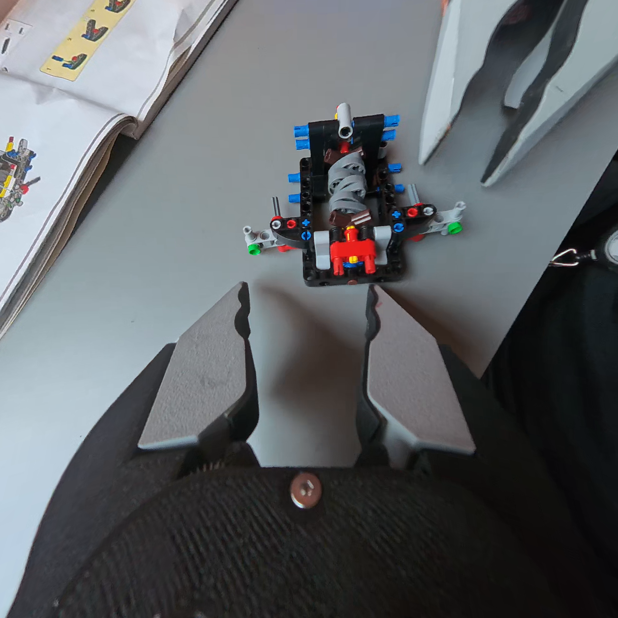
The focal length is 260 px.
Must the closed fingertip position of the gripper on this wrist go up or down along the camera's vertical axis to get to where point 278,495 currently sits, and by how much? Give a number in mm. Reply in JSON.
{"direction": "down", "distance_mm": 50}

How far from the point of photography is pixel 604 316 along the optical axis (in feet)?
0.52

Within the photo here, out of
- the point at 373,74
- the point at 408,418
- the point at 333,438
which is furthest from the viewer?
the point at 373,74

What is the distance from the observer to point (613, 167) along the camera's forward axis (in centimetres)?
24.2

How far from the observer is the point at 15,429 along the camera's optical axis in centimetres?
15.2

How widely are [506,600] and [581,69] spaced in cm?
19.1

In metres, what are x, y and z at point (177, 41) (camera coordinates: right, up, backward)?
(-0.105, 0.213, -0.206)

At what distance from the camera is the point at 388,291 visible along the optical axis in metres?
0.15

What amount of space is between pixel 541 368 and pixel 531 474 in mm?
179

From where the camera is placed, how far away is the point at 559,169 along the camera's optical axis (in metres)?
0.16

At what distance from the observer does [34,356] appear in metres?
0.16

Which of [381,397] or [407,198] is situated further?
[407,198]

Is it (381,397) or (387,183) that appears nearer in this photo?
(381,397)

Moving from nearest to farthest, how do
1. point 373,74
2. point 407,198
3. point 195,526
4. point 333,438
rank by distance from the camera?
point 195,526, point 333,438, point 407,198, point 373,74

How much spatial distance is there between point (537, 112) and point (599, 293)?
0.12 m

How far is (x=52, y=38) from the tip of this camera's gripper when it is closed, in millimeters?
319

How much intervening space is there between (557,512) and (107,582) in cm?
7.9

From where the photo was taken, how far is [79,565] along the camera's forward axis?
4.4 cm

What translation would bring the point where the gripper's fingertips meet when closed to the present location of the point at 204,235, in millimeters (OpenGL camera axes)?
(-69, 34, -20)

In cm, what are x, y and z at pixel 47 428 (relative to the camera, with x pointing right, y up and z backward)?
(-15.1, -6.9, -15.0)

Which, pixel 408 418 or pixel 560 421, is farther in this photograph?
pixel 560 421

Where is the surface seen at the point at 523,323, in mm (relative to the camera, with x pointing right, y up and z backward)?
(168, -12, -204)

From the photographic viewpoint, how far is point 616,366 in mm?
149

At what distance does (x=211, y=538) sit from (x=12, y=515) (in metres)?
0.19

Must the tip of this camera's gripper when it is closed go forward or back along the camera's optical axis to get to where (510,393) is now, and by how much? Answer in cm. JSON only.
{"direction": "forward", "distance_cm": 5.6}

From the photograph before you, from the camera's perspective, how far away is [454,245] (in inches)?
6.14

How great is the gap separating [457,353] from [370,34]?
0.25 metres
